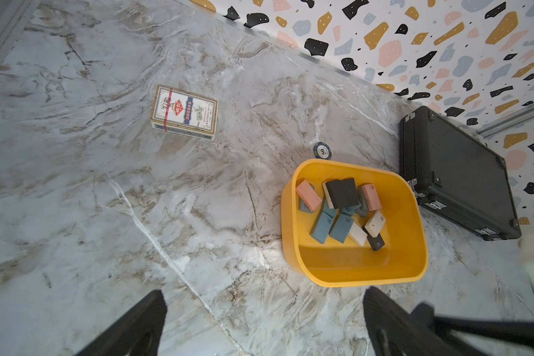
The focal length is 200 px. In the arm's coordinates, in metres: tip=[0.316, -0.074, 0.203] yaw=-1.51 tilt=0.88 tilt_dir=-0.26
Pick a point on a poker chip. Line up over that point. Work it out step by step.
Poker chip: pixel (322, 151)
Going straight down, the gripper lands at: (212, 276)
Gap right in the picture ≈ 0.189 m
Gap up in the picture ≈ 0.205 m
Picture right, in the arm's axes = (cos(yaw), sin(yaw)) = (cos(-1.51), sin(-1.51)) = (0.061, -0.998)
Picture up, in the arm's axes = (-sin(yaw), cos(yaw)) = (0.998, 0.061)
Move = gap right × picture right + gap up × picture up = 0.189 × (0.061, -0.998) + 0.205 × (0.998, 0.061) = (0.216, -0.176) m
Goal = tip + move = (0.316, -0.074) + (0.216, -0.176) = (0.532, -0.250) m
Distance to move = √(0.216² + (-0.176)²) = 0.279 m
Lined up before the move (within 0.02 m)? 0.279 ≥ 0.02, so no
